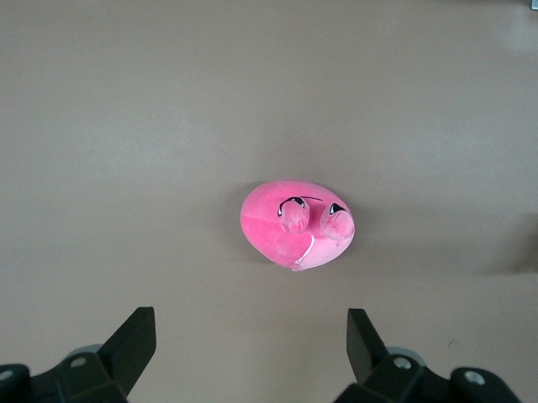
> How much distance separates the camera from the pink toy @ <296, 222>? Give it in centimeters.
43.4 cm
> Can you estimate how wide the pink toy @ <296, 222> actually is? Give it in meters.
0.175 m
